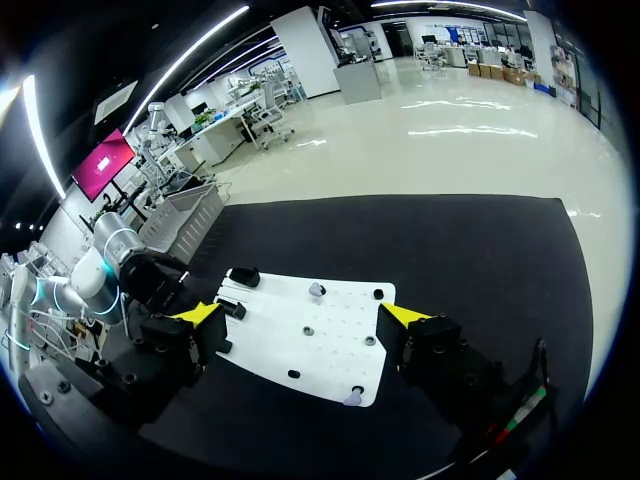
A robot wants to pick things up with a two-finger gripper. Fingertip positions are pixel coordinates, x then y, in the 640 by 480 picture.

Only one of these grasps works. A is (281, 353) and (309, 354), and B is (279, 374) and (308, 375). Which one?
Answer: B

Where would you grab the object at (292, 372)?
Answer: [[285, 382], [302, 364]]

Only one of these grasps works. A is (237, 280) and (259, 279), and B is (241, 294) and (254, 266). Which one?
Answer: B

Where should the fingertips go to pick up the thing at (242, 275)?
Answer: [[244, 295], [253, 265]]

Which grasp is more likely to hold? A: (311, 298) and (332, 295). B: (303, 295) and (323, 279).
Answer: A

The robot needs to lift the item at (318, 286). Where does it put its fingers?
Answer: [[310, 305], [332, 289]]

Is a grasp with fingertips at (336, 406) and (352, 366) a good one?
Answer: No

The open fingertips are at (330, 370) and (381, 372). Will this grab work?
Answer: No

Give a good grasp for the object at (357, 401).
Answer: [[331, 398], [378, 396]]

